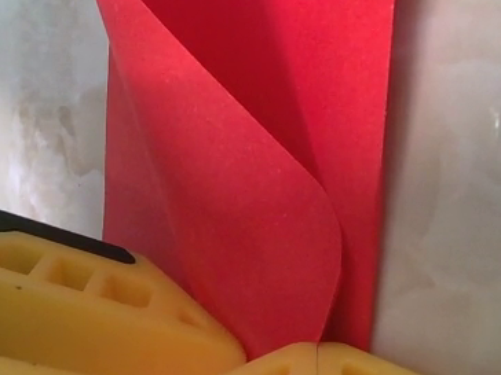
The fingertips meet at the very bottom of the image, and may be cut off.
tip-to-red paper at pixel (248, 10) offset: 1.3cm left / 5.6cm up / 2.9cm forward.
